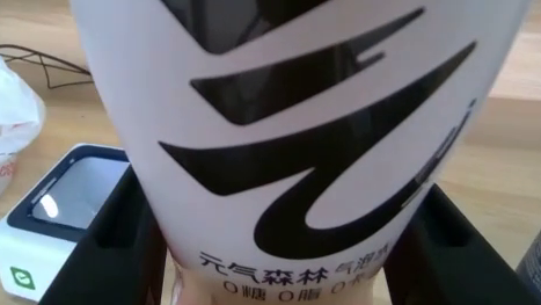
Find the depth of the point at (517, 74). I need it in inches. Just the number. 18.4
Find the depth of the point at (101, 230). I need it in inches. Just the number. 3.2
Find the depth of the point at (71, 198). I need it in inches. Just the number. 9.6
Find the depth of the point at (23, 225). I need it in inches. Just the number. 8.9
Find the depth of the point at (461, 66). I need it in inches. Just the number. 2.1
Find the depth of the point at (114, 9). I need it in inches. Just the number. 1.9
